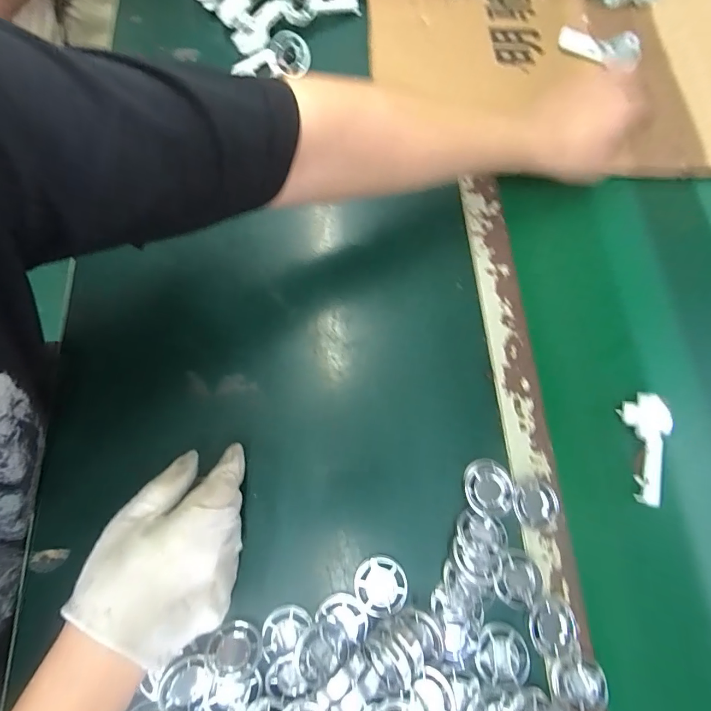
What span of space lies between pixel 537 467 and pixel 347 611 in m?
0.197

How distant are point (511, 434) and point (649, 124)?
1.129 ft

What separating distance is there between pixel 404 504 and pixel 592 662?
17.6 centimetres

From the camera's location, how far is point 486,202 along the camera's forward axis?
43.2 centimetres

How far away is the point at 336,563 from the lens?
323 millimetres

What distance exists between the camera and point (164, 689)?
0.908 ft

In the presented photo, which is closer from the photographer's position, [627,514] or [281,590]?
[281,590]

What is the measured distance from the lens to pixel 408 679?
276 millimetres

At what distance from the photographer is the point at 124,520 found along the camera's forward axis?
0.264 metres

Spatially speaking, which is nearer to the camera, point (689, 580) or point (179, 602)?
point (179, 602)

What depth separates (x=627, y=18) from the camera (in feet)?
1.692

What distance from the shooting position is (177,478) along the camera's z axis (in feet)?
0.939

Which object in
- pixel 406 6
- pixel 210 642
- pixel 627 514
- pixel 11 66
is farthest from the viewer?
pixel 406 6

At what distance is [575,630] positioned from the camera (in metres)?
0.309

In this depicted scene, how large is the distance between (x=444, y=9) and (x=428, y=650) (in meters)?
0.694

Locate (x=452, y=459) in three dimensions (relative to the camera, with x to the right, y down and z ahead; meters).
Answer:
(0.085, 0.091, 0.350)

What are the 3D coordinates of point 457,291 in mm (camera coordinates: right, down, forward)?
(101, -63, 394)

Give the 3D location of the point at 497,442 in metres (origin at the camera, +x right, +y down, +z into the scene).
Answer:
(0.125, 0.076, 0.351)

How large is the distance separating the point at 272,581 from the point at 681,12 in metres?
0.834

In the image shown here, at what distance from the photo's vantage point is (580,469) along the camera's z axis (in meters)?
0.401

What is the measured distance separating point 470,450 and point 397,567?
0.112 meters

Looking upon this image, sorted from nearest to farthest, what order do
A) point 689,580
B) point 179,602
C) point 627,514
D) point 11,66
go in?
1. point 11,66
2. point 179,602
3. point 689,580
4. point 627,514
